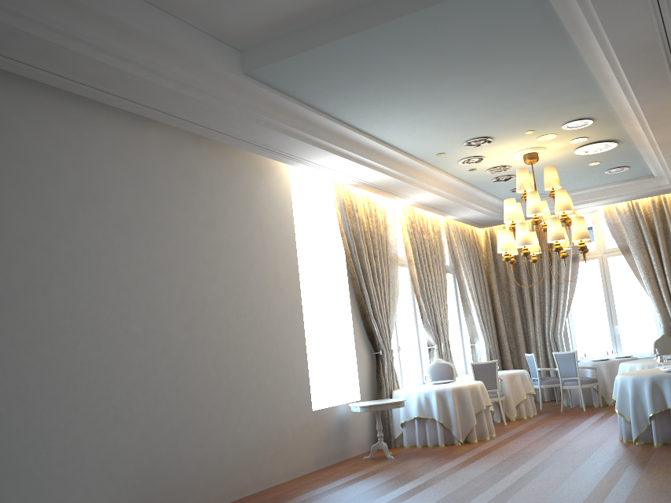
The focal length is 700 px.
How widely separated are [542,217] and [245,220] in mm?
4834

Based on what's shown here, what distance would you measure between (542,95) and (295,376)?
4.70m

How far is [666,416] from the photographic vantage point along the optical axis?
8.36 m

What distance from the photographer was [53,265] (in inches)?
241

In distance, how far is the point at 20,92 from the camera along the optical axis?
612cm

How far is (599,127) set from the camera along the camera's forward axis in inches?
397

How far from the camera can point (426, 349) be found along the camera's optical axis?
13042mm

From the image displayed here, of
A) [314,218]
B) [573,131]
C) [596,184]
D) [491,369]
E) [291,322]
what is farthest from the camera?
[596,184]

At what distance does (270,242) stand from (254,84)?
2536 millimetres

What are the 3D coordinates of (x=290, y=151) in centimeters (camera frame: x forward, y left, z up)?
(878, 57, 127)

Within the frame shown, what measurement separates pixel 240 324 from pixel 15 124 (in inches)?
133

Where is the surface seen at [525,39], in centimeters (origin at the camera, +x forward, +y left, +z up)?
(684, -186, 208)

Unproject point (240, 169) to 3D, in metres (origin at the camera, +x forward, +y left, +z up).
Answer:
(8.78, 1.20, 1.04)

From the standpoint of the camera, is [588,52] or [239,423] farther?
[239,423]

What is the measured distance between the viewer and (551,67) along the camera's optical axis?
7613 millimetres

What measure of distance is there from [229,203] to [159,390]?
252 centimetres

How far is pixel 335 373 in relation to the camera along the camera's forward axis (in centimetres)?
1073

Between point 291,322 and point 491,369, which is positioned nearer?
point 291,322

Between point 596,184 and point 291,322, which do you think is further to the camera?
point 596,184

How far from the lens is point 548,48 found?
23.3 ft

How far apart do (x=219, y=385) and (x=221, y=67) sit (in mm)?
3434

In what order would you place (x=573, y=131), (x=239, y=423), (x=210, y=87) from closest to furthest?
(x=210, y=87)
(x=239, y=423)
(x=573, y=131)

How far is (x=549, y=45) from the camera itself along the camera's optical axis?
7052 mm
